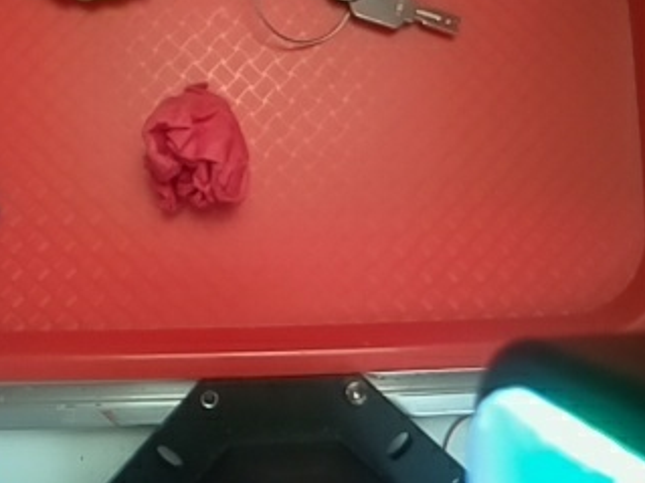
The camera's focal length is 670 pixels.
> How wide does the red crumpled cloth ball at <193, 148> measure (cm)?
That'd be about 3.8 cm.
